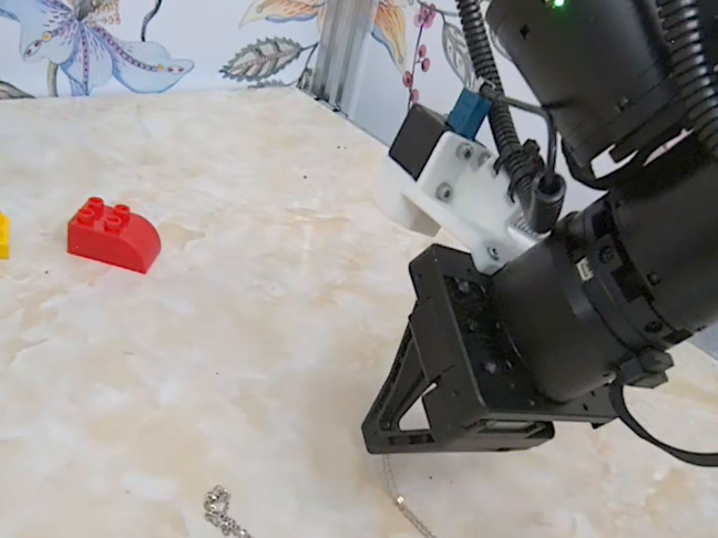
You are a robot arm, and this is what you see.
From the viewpoint of this photo, the spot at pixel column 235, row 55 is 802 millimeters away.
The spot at pixel column 270, row 79 is at a depth of 846 millimeters.
Seen from the camera, the spot at pixel column 711, row 443 lies at a depth of 459 millimeters.
distance from the spot at pixel column 309, row 301 to the spot at pixel column 270, row 79 is roughly 427 millimeters
